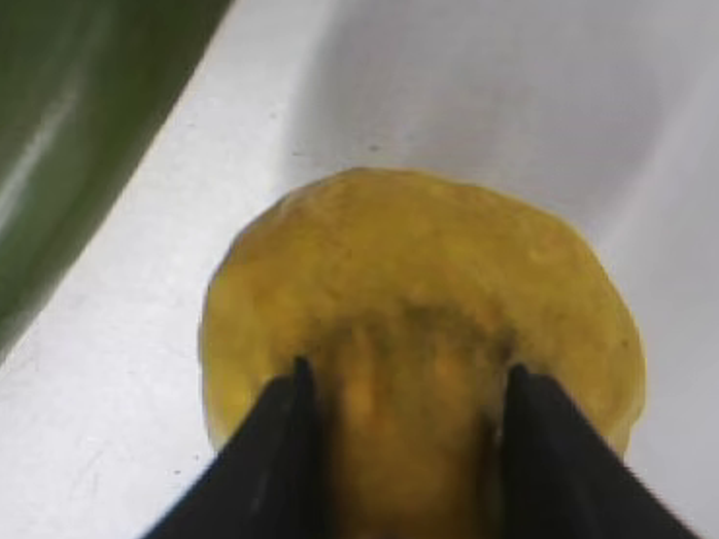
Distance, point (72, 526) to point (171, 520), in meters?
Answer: Approx. 0.168 meters
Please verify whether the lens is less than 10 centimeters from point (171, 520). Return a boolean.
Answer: True
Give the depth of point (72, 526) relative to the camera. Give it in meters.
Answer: Approx. 0.241 meters
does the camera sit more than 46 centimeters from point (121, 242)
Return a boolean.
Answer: False
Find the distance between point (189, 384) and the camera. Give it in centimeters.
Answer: Approx. 22.5 centimeters
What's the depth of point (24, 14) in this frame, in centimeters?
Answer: Approx. 15.7 centimeters
